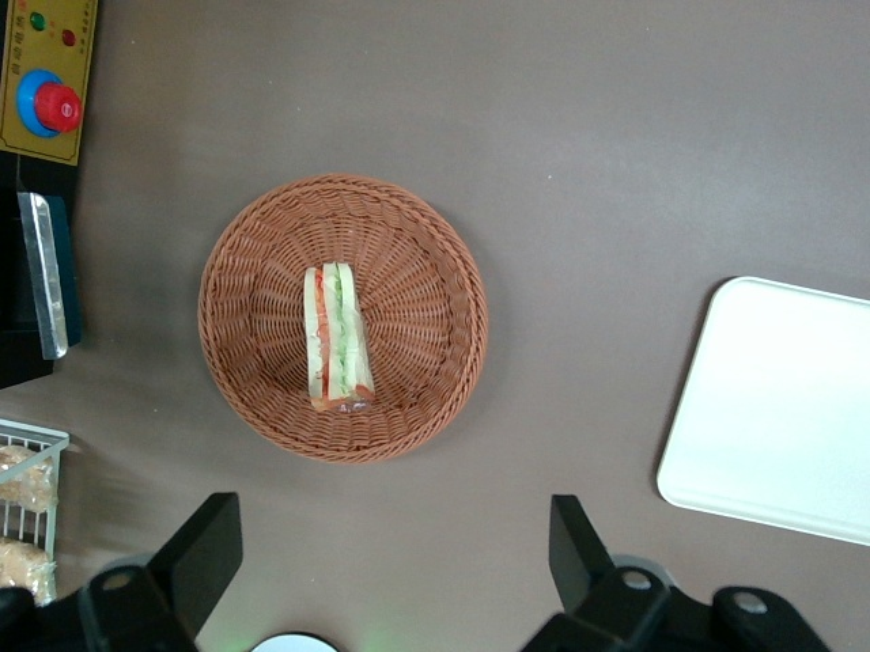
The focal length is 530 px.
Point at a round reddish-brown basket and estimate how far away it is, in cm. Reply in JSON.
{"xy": [435, 272], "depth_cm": 54.9}
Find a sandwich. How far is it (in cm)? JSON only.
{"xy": [337, 338], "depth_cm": 49.4}
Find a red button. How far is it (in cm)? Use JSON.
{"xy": [59, 110], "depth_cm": 50.0}
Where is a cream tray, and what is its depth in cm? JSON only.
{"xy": [775, 409], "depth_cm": 56.7}
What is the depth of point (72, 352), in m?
0.605
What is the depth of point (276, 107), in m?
0.541
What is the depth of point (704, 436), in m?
0.577
